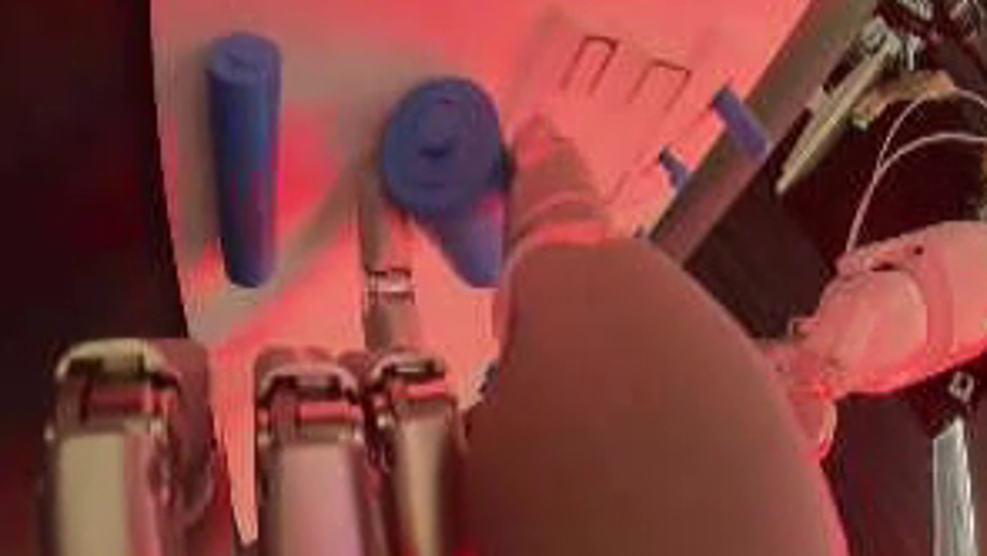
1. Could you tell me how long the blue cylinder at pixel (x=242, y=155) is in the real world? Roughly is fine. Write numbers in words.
Two inches.
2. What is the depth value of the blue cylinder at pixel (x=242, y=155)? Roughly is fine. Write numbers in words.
Three inches.
